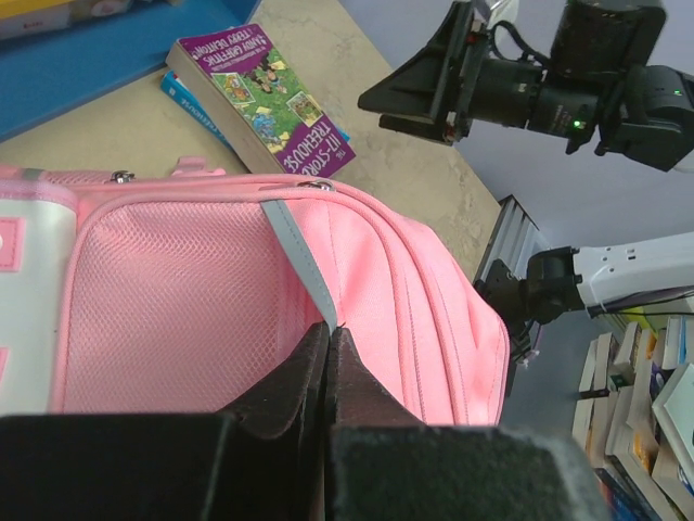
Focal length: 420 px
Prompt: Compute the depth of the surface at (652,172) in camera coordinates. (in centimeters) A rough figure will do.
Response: 72 cm

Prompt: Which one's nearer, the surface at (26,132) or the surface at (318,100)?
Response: the surface at (26,132)

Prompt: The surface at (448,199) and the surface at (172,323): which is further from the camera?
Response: the surface at (448,199)

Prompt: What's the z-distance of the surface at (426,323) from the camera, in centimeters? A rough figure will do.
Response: 18 cm

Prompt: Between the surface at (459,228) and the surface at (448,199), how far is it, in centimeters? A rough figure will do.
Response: 5 cm

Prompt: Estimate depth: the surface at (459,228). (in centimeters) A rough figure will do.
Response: 71 cm

